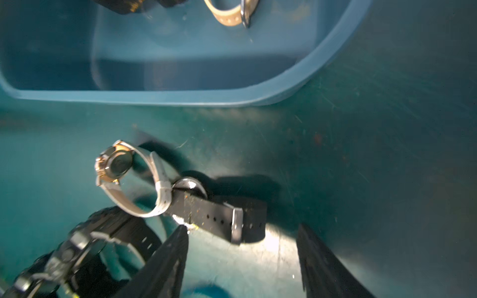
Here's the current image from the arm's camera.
Operator: After rotating this photo by 180 degrees, is the pale-strapped watch at <134, 181> to the right or left of the black-strapped watch at <217, 216>?
Robot: Right
Operator: If the pale-strapped watch at <134, 181> were pushed directly away from the black-strapped watch at <217, 216>, would it move to the right or left in the image?
Robot: Left
Operator: Is it true that the black-strapped watch at <217, 216> is closer to the camera than the pale-strapped watch at <134, 181>?
Robot: Yes
